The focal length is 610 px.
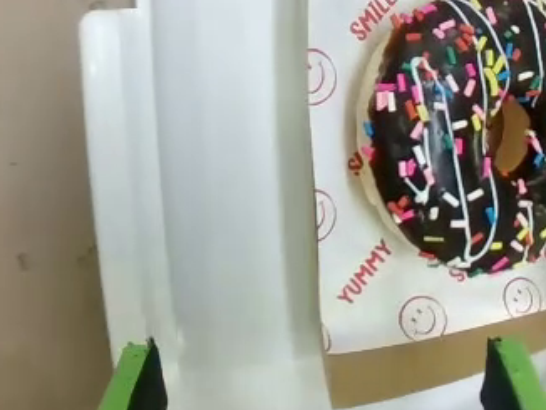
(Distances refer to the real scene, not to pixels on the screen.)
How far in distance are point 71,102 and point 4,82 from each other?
0.020 m

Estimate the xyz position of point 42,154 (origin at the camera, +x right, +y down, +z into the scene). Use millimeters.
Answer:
(-62, -13, 157)

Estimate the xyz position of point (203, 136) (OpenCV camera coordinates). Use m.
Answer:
(-0.020, -0.019, 0.170)

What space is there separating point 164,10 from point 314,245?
0.081m

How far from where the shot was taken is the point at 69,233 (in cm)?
16.3

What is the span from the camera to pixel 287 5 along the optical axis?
16.8cm

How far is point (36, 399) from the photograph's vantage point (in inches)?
6.62

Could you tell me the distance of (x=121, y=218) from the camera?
15.4 centimetres

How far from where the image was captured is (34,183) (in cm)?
15.8

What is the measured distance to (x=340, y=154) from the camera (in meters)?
0.178

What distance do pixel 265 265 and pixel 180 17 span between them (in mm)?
76

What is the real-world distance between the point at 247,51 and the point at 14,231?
82 mm

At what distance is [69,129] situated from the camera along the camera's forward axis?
6.20 inches

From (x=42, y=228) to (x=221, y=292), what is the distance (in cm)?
5.6

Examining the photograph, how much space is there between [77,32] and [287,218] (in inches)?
3.14

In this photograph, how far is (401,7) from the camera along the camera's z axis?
0.174 meters

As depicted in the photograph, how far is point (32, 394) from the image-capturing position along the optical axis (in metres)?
0.168

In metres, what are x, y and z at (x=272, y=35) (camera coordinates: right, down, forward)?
(0.000, -0.048, 0.169)
